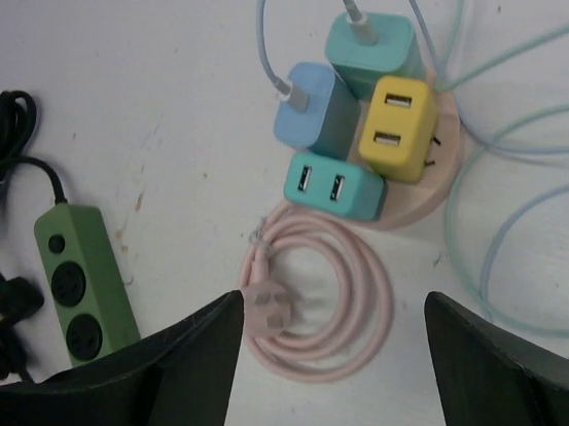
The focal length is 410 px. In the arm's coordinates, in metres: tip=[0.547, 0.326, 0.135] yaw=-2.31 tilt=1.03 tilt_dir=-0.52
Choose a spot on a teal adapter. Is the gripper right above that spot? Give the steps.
Teal adapter: at (336, 187)
Where the gripper would land: (399, 301)
Offset right in the image: about -0.012 m
Offset up in the image: about 0.054 m
Image right, in the arm's axes = (cos(yaw), sin(yaw)) = (cos(-2.31), sin(-2.31)) = (-0.674, -0.739)
Image up, in the arm's axes = (-sin(yaw), cos(yaw)) = (0.739, -0.674)
Move = offset right * image right + offset up * image up = -0.012 * (-0.674, -0.739) + 0.054 * (0.739, -0.674) = (0.048, -0.028) m
Target = tip + move = (0.547, 0.326) + (0.048, -0.028) = (0.595, 0.298) m
Distance to move = sqrt(0.048^2 + (-0.028)^2) = 0.056 m
Lined up (within 0.02 m)? 0.056 >= 0.02, so no
